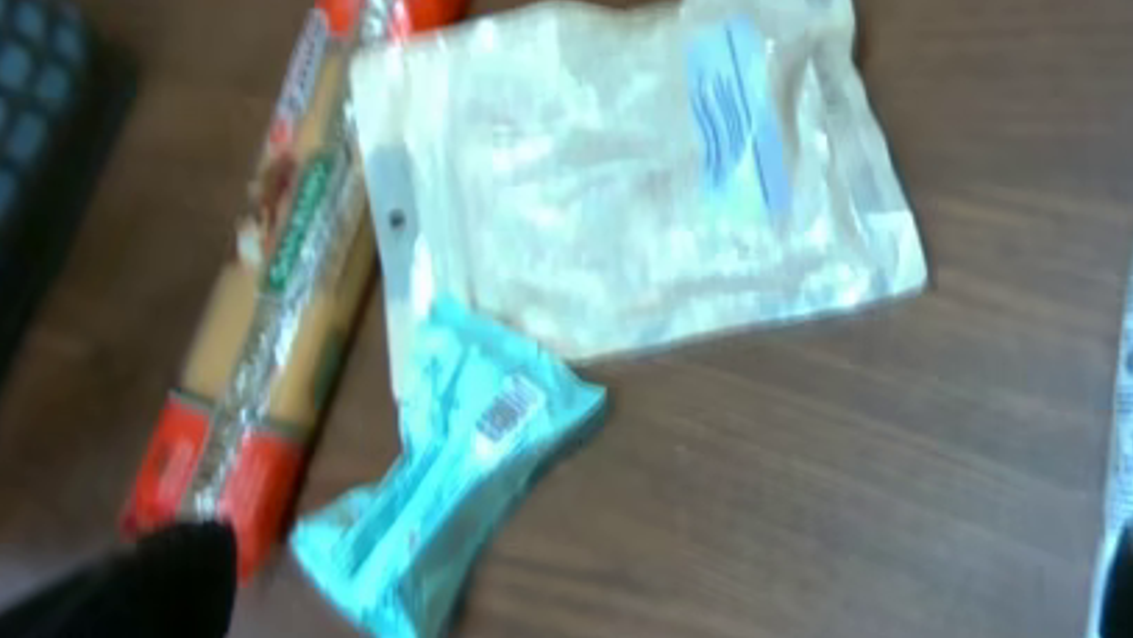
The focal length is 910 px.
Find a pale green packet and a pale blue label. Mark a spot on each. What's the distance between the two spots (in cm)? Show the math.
Pale green packet: at (499, 405), depth ≈ 33.6 cm
Pale blue label: at (730, 65), depth ≈ 33.1 cm
Offset in the image plane ≈ 15.2 cm
Depth offset = 33.6 - 33.1 = 0.5 cm
Distance = sqrt(offset in the image plane^2 + depth offset^2) = sqrt(15.2^2 + 0.5^2) = 15.2 cm
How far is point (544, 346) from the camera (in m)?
0.36
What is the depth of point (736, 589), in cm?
30.6
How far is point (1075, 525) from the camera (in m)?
0.27
